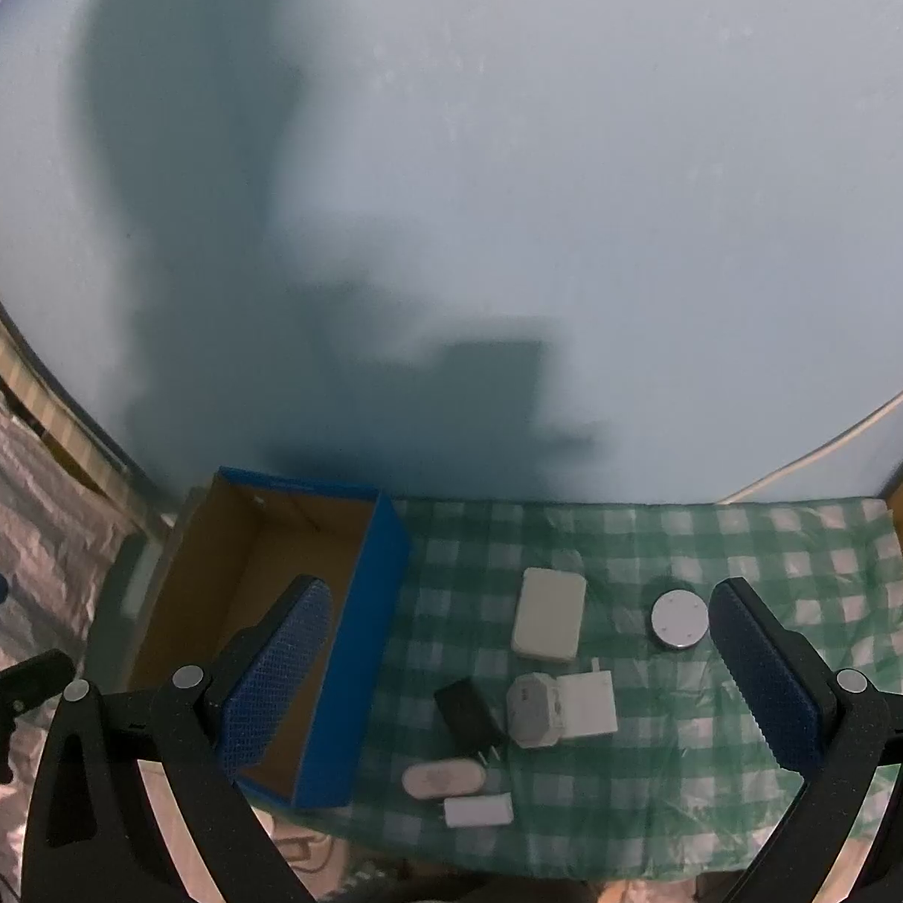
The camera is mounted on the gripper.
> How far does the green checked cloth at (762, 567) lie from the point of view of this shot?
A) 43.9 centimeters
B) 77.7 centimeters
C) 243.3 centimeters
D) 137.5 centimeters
A
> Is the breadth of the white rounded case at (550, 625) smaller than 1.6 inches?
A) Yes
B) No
B
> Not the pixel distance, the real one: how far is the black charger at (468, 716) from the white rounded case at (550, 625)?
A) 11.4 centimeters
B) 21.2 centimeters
A
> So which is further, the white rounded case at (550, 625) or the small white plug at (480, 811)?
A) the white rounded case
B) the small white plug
A
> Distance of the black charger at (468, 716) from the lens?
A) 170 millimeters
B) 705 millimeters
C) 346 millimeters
C
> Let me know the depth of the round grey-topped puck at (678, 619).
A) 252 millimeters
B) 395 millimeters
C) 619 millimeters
B
